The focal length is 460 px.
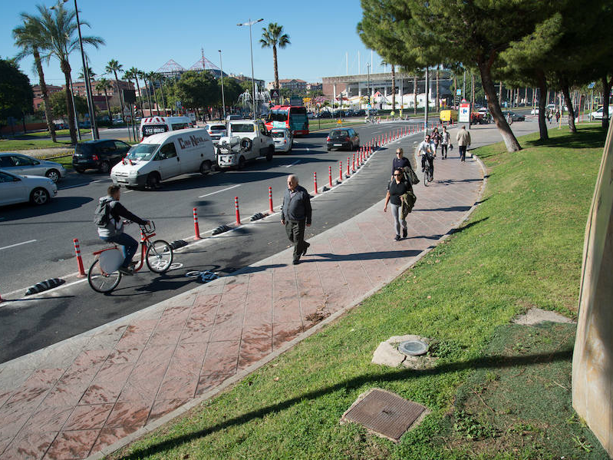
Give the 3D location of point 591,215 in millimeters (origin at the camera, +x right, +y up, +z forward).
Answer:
(2551, 130, 4113)

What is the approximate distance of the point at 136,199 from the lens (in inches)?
694

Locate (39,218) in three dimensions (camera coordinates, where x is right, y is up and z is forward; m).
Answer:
(-8.42, 0.36, 14.70)

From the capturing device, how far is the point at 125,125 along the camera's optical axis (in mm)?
77394

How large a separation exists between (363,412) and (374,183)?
16.0m

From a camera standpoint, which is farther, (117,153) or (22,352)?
(117,153)

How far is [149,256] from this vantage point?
9535 mm

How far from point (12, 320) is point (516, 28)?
20367 millimetres

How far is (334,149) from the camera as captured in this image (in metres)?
32.3

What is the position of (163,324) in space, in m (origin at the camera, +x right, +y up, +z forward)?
(-2.22, -1.46, 7.19)

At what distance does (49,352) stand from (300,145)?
1270 inches

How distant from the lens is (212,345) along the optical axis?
21.3ft

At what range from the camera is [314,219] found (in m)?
13.6

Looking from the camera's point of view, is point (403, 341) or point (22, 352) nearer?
point (403, 341)

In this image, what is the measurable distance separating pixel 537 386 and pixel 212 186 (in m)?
17.2

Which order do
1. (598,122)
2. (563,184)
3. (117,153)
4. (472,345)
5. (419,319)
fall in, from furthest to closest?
(598,122) → (117,153) → (563,184) → (419,319) → (472,345)

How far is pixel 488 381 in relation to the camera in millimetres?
4279

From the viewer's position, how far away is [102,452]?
4396mm

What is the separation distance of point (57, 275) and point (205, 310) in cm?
406

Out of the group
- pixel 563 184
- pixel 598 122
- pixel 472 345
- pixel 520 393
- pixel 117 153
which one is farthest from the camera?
pixel 598 122

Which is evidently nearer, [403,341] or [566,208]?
[403,341]

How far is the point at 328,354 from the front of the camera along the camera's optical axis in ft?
18.4

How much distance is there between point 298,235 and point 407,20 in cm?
1709
